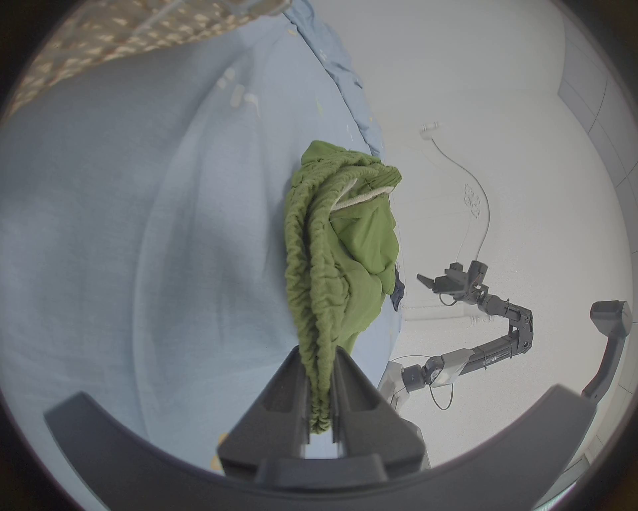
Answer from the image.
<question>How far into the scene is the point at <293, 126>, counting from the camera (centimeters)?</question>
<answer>16.6 cm</answer>
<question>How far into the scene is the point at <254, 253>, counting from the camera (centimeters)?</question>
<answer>10.8 cm</answer>
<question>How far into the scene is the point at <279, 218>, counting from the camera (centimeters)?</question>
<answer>13.3 cm</answer>
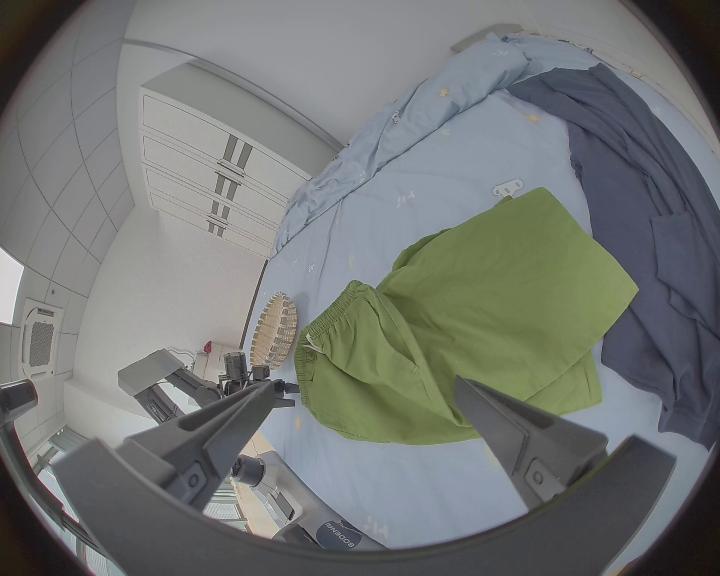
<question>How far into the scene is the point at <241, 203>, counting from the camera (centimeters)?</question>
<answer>150.5 cm</answer>
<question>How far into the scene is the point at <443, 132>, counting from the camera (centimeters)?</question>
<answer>39.8 cm</answer>
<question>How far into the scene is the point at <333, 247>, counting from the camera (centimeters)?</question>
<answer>60.4 cm</answer>
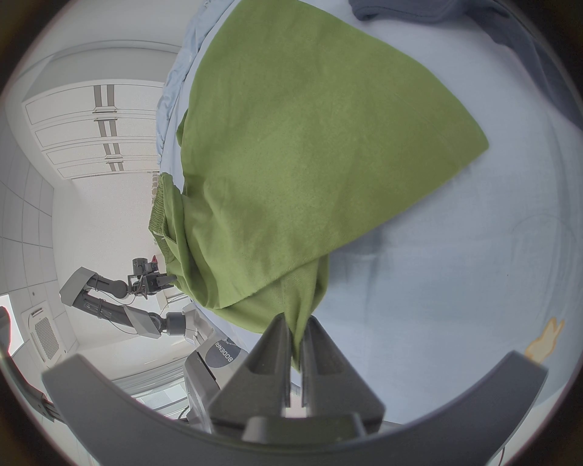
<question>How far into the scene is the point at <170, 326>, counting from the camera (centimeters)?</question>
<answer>38.4 cm</answer>
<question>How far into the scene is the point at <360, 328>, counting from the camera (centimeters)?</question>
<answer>8.7 cm</answer>
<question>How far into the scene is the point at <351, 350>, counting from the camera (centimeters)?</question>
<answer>9.3 cm</answer>
